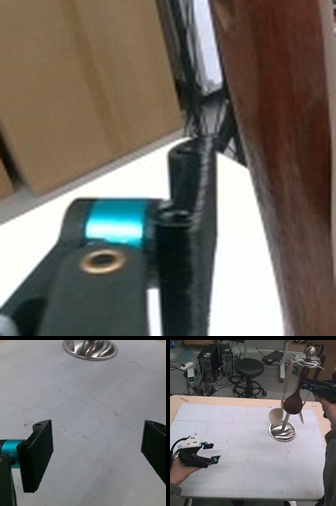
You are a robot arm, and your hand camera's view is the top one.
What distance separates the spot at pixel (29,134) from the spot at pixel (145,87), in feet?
I'd say 1.7ft.

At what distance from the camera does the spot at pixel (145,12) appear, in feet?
I'd say 7.0ft.

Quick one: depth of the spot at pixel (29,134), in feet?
Its depth is about 6.7ft.

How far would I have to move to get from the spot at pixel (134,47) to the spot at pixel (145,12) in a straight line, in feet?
Roughly 0.5ft.

